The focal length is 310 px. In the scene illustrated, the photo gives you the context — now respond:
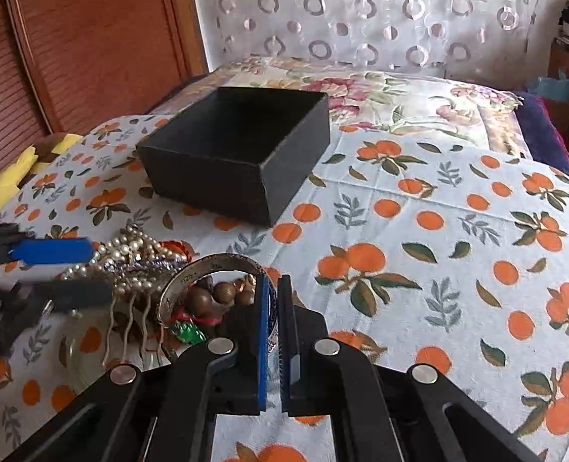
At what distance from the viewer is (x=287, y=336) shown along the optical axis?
0.284 feet

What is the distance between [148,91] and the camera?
1.092 metres

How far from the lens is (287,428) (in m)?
0.133

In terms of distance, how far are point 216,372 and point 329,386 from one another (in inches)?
1.13

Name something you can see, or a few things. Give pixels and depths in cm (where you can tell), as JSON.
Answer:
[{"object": "bedspread", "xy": [452, 271], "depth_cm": 18.5}, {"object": "yellow cushion", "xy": [16, 175], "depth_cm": 45.4}, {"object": "wooden wardrobe", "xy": [22, 18]}, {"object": "silver bangle", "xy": [194, 277]}]

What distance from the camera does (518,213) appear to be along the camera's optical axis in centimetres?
20.9

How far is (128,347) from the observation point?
170 mm

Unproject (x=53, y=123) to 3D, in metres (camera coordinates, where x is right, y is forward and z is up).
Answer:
(-0.715, 0.729, 0.320)

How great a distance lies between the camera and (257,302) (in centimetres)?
10.4

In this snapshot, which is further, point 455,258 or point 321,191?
point 321,191

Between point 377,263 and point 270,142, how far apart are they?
0.179 meters

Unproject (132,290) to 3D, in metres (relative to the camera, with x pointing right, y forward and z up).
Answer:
(-0.098, 0.183, -0.040)

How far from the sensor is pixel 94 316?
0.613 ft

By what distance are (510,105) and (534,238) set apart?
1.118m

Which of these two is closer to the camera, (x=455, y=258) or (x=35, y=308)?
(x=35, y=308)

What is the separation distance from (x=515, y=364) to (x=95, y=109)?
118.9 centimetres

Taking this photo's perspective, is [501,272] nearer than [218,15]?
Yes

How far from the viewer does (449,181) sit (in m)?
0.246
